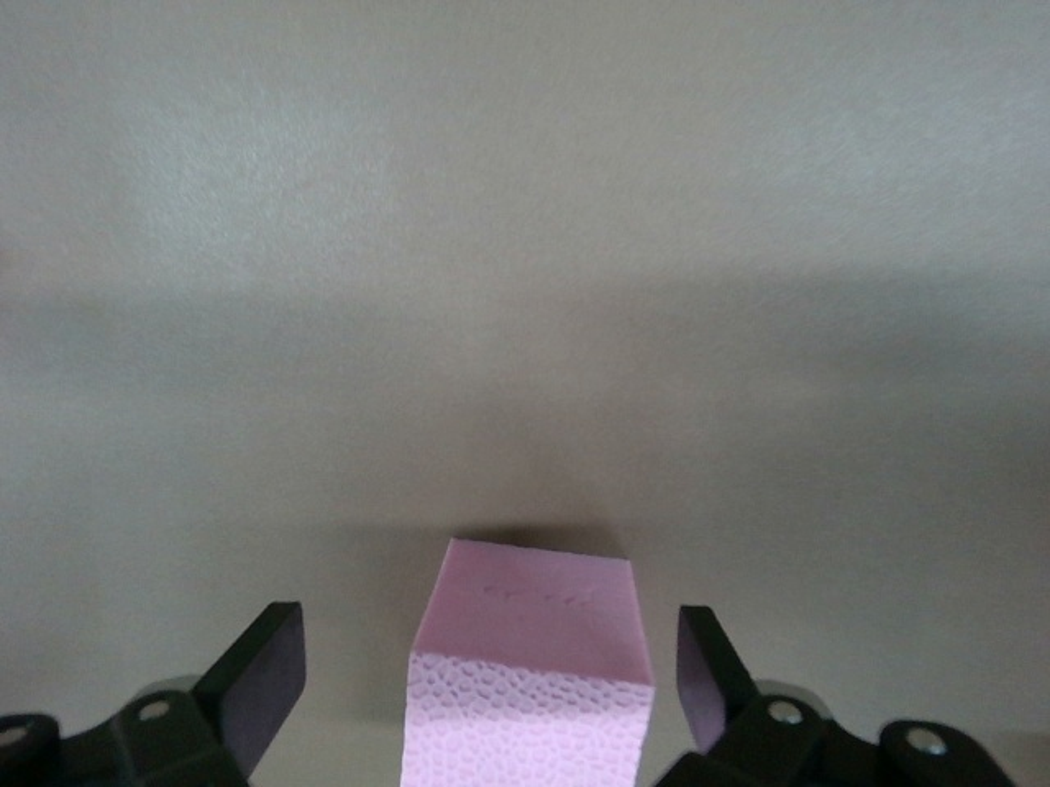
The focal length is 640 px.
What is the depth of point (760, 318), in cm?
19.1
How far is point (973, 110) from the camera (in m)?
0.175
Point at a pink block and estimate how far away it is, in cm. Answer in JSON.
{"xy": [530, 673], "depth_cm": 15.1}
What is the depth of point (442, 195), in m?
0.187
